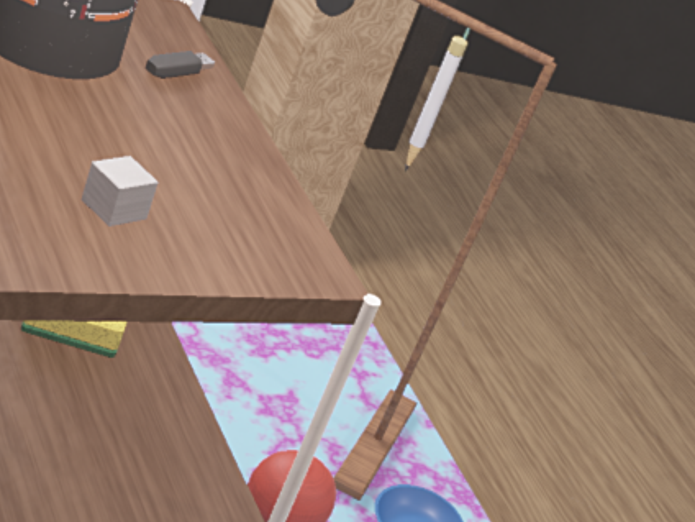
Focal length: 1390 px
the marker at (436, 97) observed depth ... 111 cm.
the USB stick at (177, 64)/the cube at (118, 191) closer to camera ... The cube.
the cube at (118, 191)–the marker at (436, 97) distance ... 44 cm.
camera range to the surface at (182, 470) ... 87 cm.
